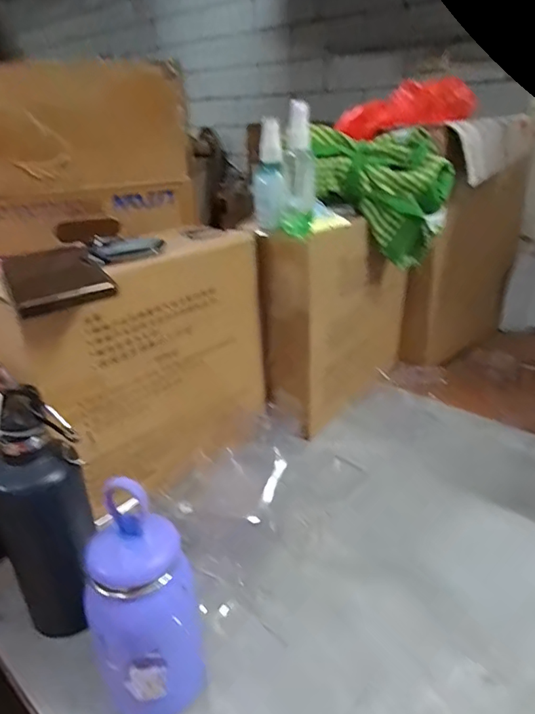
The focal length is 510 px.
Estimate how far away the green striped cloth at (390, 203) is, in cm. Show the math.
Opposite edges: (400, 129), (400, 268)
True size ≈ 18.6 cm
Size in the image = 268 - 129 = 139 px
Depth = focal length · true size / size in the image = 510 · 18.6 / 139 = 68.2 cm
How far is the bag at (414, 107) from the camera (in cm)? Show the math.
Opposite edges: (333, 126), (475, 96)
True size ≈ 21.8 cm
Size in the image = √((475 - 333)² + (126 - 96)²) = 145 px
Depth = focal length · true size / size in the image = 510 · 21.8 / 145 = 76.7 cm
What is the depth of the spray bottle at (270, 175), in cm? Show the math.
Opposite edges: (269, 117), (268, 232)
True size ≈ 13.5 cm
Size in the image = √((269 - 268)² + (232 - 117)²) = 115 px
Depth = focal length · true size / size in the image = 510 · 13.5 / 115 = 59.9 cm
